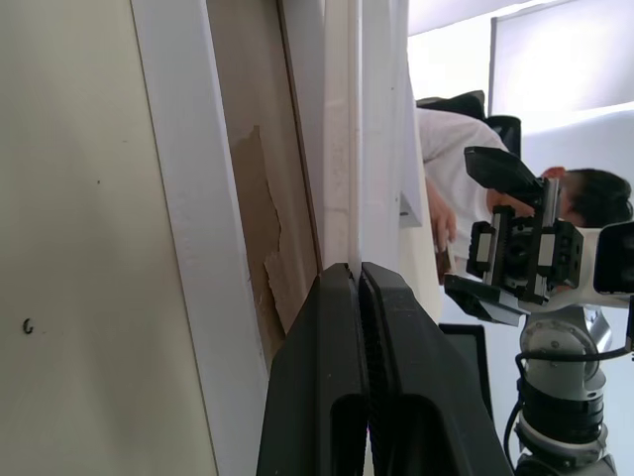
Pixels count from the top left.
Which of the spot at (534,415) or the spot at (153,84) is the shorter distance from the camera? The spot at (153,84)
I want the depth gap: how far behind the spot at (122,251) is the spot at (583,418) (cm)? 19.8 cm
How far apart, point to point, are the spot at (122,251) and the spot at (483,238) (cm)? 22.8 cm
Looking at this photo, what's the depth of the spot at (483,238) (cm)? 26.7 cm
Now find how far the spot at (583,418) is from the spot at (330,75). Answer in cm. 36.3 cm
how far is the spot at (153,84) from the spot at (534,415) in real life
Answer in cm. 37.6 cm
